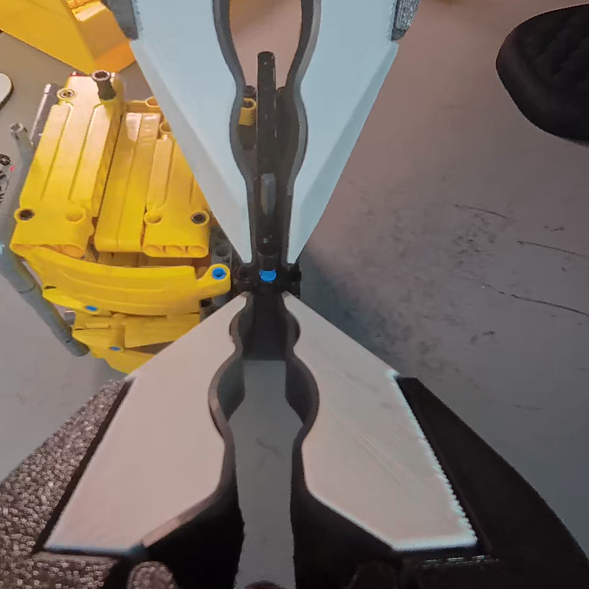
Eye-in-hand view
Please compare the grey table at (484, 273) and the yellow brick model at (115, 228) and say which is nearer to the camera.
yellow brick model
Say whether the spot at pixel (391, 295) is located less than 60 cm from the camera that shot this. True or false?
True.
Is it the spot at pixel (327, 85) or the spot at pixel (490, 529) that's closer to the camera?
spot at pixel (490, 529)
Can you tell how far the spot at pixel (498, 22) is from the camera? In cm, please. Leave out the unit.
37.7
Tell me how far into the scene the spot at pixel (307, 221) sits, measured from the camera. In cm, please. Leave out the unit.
13.5
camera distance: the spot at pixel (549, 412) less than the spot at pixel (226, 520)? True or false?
False.
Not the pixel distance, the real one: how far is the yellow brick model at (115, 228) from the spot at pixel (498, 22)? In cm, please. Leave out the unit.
36.7
